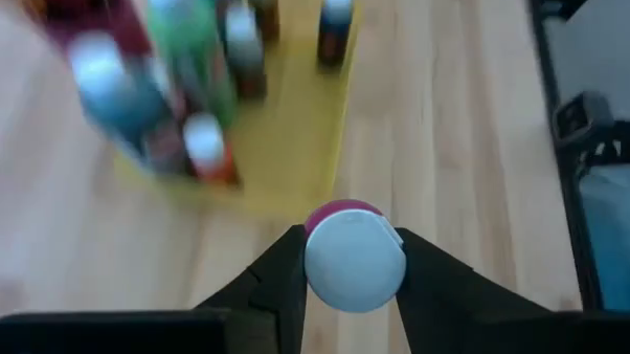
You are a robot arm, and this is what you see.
depth to the spot at (40,285) (centimeters)	28.4
dist the spot at (385,105) to the small white-capped magenta paint bottle at (354,260) (centimeters)	30.9
more distant of the small white-capped magenta paint bottle at (354,260) / the spot at (547,322)	small white-capped magenta paint bottle at (354,260)
farther object (the spot at (193,153) | the spot at (557,303))	spot at (557,303)
